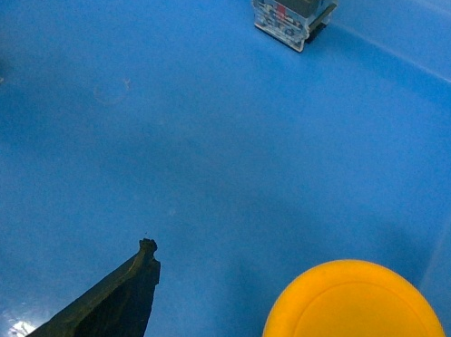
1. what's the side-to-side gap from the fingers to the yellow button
right 0.8cm
